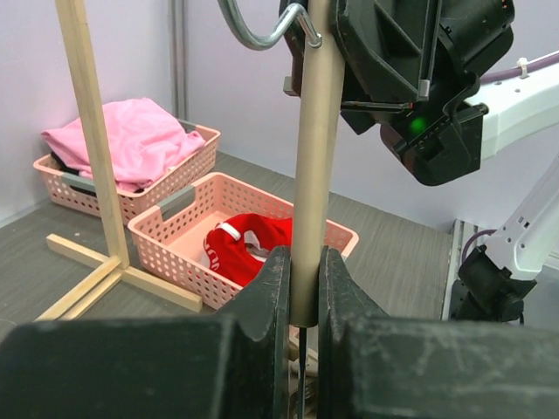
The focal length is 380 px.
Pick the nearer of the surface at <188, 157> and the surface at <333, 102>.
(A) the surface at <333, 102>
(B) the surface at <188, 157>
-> A
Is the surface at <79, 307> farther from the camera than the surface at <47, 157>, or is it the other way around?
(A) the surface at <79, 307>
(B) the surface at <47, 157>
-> B
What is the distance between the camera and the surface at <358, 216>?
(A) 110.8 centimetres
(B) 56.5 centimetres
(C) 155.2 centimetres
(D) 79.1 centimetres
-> D
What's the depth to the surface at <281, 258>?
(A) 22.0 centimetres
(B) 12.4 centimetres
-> B
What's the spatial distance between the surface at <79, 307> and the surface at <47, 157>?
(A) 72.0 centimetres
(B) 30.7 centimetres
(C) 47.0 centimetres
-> B
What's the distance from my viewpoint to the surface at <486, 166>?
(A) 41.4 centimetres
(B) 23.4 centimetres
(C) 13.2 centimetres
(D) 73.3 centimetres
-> D
